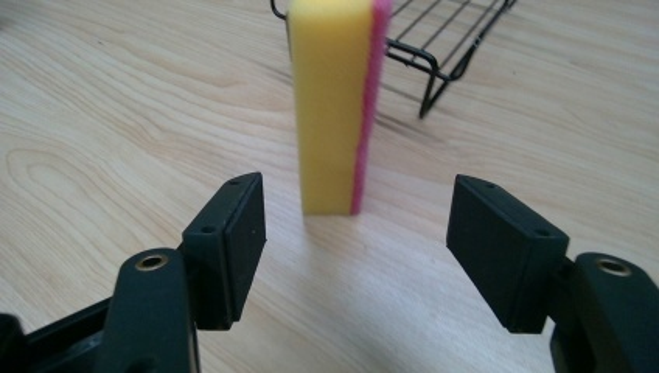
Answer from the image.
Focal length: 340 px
* **deeper of the spot at (633, 148) and the upright yellow-and-pink sponge seen at (334, 100):** The spot at (633, 148)
* **deeper of the spot at (577, 188) and the spot at (108, 283):** The spot at (577, 188)
* **deeper of the spot at (569, 269) and the spot at (313, 111):** The spot at (313, 111)
* **deeper of the spot at (199, 27) and the spot at (380, 101):** The spot at (199, 27)
* **range the spot at (569, 269) to the upright yellow-and-pink sponge seen at (334, 100):** 0.085 m
